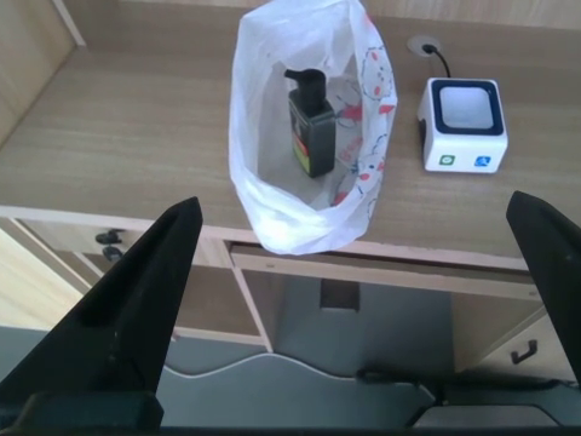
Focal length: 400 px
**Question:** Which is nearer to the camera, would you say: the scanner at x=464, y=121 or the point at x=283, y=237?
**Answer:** point at x=283, y=237

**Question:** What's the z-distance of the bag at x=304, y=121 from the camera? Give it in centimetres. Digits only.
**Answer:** 45.8

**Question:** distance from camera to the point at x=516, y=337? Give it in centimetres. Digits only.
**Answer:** 72.3

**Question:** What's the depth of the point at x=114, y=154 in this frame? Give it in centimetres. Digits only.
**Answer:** 56.7

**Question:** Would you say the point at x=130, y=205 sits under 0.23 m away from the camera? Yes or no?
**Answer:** No.

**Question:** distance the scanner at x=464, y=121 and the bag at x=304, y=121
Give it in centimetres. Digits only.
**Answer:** 20.7

